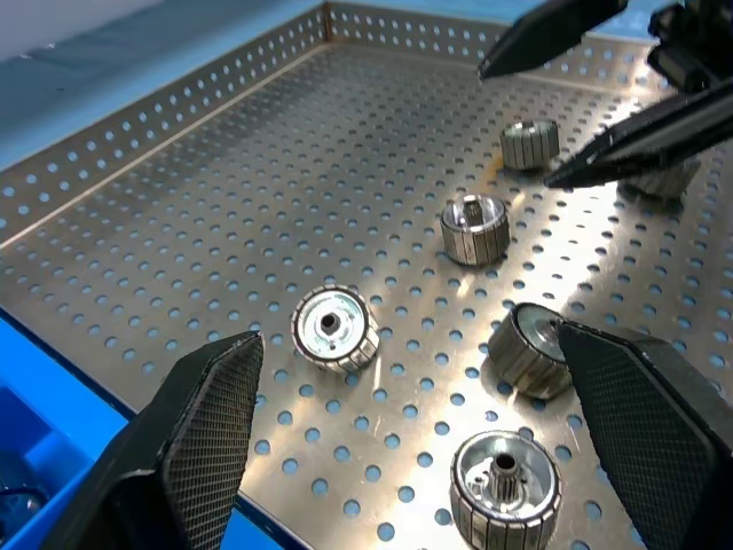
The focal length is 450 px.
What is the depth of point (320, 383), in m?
0.20
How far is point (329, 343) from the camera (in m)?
0.20
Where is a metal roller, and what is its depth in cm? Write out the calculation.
Location: (525, 352)
Edge pixels: (520, 304), (534, 397)
Size in the image = sqrt((534 - 520)**2 + (397 - 304)**2) = 94 px
True size ~ 3.9 cm
Depth = focal length * true size / size in the image = 450 * 3.9 / 94 = 18.7 cm
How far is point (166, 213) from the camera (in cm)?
29.9
